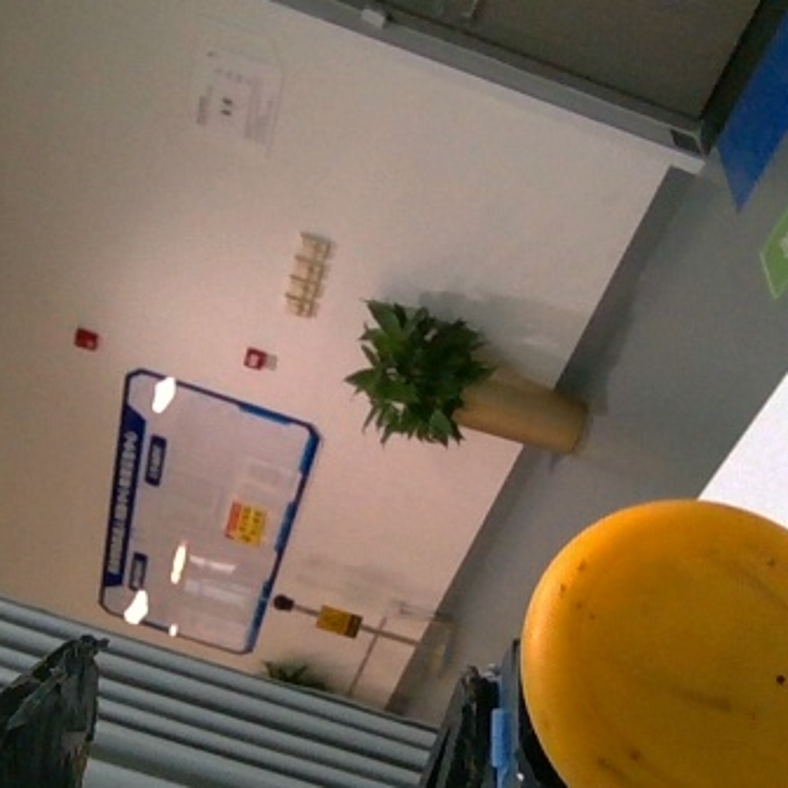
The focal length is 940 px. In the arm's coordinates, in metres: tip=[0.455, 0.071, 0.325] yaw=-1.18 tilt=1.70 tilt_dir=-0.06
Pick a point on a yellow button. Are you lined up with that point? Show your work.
Yellow button: pixel (711, 683)
Spot straight below the gripper: (514, 686)
Gap right in the picture ~ 0.009 m
Gap up in the picture ~ -0.011 m
Picture right, in the arm's axes = (cos(yaw), sin(yaw)) = (cos(-1.18), sin(-1.18)) = (0.381, -0.925)
Picture up, in the arm's axes = (-sin(yaw), cos(yaw)) = (0.925, 0.381)
Move = gap right * picture right + gap up * picture up = 0.009 * (0.381, -0.925) + (-0.011) * (0.925, 0.381) = (-0.007, -0.013) m
New position = tip + move = (0.455, 0.071) + (-0.007, -0.013) = (0.448, 0.058) m
Length of the move = sqrt((-0.007)**2 + (-0.013)**2) = 0.015 m
Lined up (within 0.02 m)? 0.015 < 0.02, so yes
